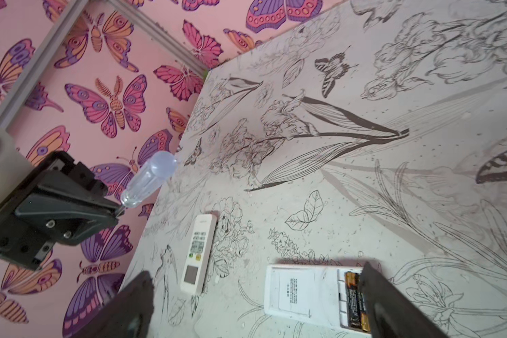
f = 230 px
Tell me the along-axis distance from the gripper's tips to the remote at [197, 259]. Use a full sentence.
The approach depth from the fingertips to the remote at [197, 259] is about 9.3 inches.
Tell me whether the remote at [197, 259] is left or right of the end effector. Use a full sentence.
To line up with the remote at [197, 259], the gripper must shift left.
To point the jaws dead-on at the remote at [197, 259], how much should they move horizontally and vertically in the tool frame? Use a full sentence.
Aligning the claw with the remote at [197, 259] in the gripper's frame takes 4.1 inches left and 10.5 inches down.
